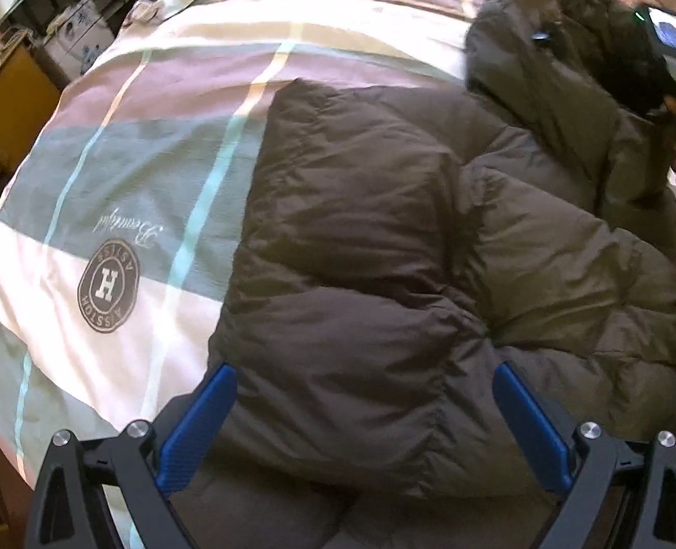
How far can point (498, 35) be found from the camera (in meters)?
0.191

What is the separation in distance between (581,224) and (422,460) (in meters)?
0.159

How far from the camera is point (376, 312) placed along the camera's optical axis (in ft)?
0.475

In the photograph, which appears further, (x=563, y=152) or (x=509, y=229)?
(x=563, y=152)

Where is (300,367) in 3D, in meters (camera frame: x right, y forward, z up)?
(-0.018, 0.145, -0.044)

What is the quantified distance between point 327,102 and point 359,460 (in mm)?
196

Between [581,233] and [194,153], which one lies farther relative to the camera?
[194,153]

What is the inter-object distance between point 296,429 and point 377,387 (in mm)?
47

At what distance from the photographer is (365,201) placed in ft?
0.476

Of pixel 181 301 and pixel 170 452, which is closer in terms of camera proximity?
pixel 170 452

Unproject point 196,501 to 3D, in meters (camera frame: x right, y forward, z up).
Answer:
(-0.091, 0.142, -0.139)

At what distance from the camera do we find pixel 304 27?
0.887 ft

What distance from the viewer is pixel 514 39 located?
18.1cm

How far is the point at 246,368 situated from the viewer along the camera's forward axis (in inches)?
6.07

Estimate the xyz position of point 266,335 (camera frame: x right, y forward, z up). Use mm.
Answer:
(-36, 152, -30)

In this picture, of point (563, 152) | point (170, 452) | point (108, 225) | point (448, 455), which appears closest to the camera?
point (170, 452)

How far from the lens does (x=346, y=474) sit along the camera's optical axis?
0.454 ft

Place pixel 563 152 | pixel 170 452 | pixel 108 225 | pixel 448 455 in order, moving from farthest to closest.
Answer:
1. pixel 108 225
2. pixel 563 152
3. pixel 448 455
4. pixel 170 452

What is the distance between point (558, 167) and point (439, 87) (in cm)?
13.3

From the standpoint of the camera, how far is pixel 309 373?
14.4 centimetres

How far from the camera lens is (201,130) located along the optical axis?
243 mm

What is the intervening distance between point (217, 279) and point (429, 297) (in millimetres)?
149

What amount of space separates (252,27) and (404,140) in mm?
291
